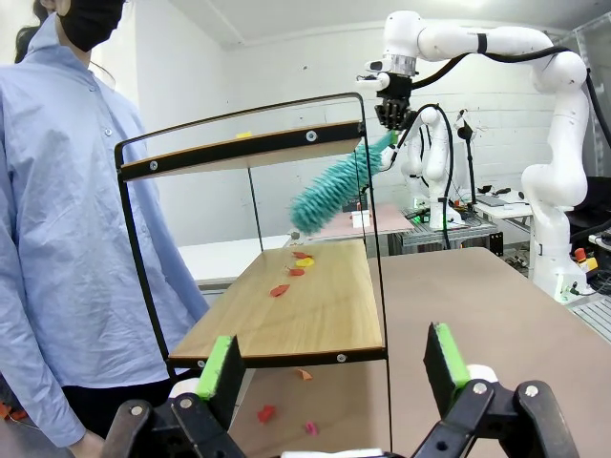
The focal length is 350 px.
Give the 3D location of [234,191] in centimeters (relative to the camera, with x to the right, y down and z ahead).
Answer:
(-69.6, -42.0, 331.7)

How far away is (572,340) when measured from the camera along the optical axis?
0.433 meters

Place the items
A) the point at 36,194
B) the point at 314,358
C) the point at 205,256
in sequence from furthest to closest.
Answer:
the point at 205,256 > the point at 36,194 > the point at 314,358

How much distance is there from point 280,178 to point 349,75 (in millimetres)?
1323

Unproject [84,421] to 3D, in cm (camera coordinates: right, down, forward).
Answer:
(-35.2, 29.8, 41.1)

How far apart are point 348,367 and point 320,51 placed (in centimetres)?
352.3

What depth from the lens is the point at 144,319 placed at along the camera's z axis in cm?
48.0

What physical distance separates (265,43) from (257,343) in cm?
374.4

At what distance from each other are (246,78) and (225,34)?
55.9 cm

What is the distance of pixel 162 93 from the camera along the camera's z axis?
83.21 inches

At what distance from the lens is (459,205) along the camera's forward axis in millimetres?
2256

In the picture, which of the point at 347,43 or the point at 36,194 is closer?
the point at 36,194

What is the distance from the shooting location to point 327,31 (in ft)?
10.657

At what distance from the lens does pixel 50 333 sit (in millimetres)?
360

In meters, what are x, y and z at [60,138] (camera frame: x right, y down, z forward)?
(-0.331, -0.129, 0.372)

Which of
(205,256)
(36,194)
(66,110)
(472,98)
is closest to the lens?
(36,194)

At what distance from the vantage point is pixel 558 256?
0.773 metres

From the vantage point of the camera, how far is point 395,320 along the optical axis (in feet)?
2.118

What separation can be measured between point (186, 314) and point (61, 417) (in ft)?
1.048

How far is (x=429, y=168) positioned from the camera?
1.887 m

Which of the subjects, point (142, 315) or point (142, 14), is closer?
point (142, 315)

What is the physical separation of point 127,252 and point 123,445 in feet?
1.480
